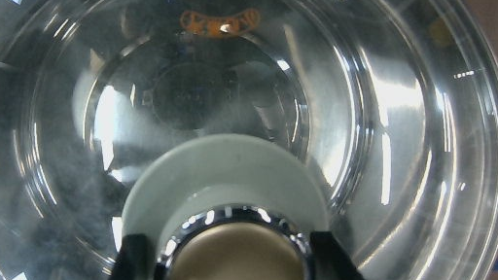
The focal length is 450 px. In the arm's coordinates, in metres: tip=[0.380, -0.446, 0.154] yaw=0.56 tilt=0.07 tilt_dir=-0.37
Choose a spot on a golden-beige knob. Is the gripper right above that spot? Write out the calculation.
Golden-beige knob: at (232, 274)
Where the gripper would land: (227, 255)
Gap right in the image ≈ -0.003 m
Gap up in the image ≈ 0.015 m, ignoring height (the point only appears below the landing spot because of the viewpoint)
Image right, in the arm's axes = (cos(yaw), sin(yaw)) = (cos(0.56), sin(0.56)) = (0.847, 0.531)
Image up, in the arm's axes = (-sin(yaw), cos(yaw)) = (-0.531, 0.847)
Move = gap right × image right + gap up × image up = -0.003 × (0.847, 0.531) + 0.015 × (-0.531, 0.847) = (-0.011, 0.011) m
Goal = tip + move = (0.380, -0.446) + (-0.011, 0.011) = (0.369, -0.435) m
Distance to move = √((-0.011)² + 0.011²) = 0.016 m
Lined up (within 0.02 m)? 0.016 < 0.02, so yes
